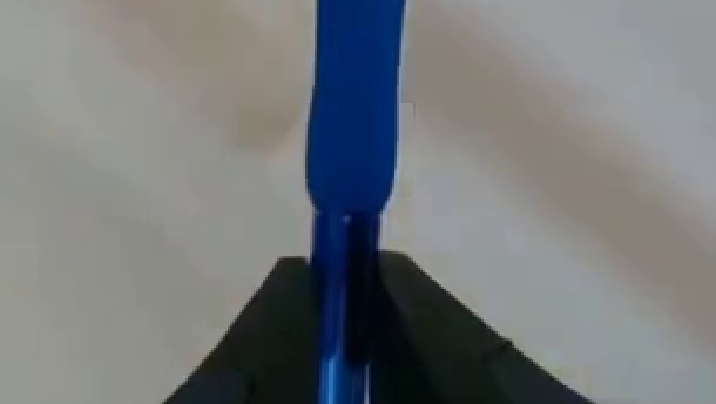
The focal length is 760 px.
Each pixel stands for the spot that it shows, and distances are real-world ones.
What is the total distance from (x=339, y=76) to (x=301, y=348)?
0.116 feet

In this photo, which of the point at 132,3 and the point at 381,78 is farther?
the point at 132,3

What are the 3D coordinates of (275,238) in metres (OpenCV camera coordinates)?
(-0.029, 0.012, 0.266)

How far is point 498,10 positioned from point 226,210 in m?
0.114

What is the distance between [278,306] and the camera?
0.082 metres

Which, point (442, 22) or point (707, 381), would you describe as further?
point (707, 381)

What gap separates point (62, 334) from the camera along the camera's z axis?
260mm

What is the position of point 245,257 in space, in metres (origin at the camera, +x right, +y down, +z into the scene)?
(-0.040, 0.019, 0.266)

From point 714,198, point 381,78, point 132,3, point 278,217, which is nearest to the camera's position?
point 381,78

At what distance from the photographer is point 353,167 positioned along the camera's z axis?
0.096 metres

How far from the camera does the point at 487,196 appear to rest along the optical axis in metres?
0.275

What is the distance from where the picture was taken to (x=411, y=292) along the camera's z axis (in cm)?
8.8

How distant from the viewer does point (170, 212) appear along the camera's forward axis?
0.258 metres

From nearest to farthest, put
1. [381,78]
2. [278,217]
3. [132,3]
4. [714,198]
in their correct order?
[381,78]
[132,3]
[278,217]
[714,198]

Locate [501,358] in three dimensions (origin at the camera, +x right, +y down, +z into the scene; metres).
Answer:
(0.013, 0.014, 0.073)

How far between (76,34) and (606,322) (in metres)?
0.211

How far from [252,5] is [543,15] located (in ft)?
0.321

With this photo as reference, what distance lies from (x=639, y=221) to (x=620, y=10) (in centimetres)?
7.4

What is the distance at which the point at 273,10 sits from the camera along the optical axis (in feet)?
0.822

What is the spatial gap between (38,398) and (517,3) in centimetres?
21.6

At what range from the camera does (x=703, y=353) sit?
299 millimetres

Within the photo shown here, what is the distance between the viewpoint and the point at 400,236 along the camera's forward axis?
0.273 meters
